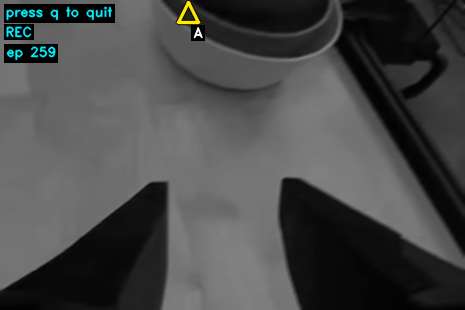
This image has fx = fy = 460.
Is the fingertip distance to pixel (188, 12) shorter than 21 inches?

Yes

